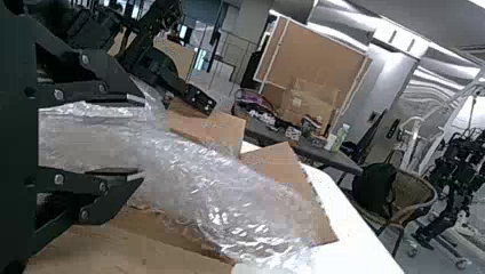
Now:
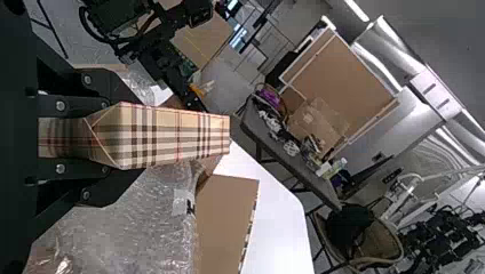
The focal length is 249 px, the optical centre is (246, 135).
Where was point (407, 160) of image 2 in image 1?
[400, 110]
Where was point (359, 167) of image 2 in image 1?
[360, 134]
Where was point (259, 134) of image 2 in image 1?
[258, 131]
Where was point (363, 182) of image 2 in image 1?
[369, 145]
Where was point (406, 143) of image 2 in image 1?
[392, 95]
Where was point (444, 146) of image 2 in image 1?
[428, 84]
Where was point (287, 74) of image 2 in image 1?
[260, 72]
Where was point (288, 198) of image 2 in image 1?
[313, 172]
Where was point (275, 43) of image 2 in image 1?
[236, 51]
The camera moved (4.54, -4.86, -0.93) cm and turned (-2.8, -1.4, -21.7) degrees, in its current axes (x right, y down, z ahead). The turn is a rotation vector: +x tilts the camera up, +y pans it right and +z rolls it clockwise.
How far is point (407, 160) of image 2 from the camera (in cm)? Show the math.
In image 1: (400, 110)
Lens distortion: small
Corrected for the turn = (400, 110) rotated by (2.8, 1.4, 21.7) degrees = (409, 158)
Parallax in x = 409 - 407 = 2 px, too small to triangulate
Depth: about 411.2 cm
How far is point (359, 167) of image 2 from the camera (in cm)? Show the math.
In image 1: (360, 134)
Lens distortion: small
Corrected for the turn = (360, 134) rotated by (2.8, 1.4, 21.7) degrees = (361, 166)
Parallax in x = 361 - 359 = 2 px, too small to triangulate
Depth: about 472.2 cm
